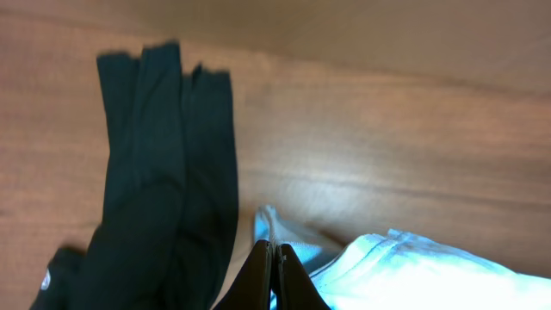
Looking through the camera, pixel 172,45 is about 0.38 meters away.
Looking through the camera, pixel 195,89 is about 0.36 meters away.
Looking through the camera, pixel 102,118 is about 0.36 meters away.
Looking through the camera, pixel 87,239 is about 0.33 meters away.
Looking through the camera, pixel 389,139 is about 0.38 meters away.
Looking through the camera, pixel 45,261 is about 0.32 meters away.
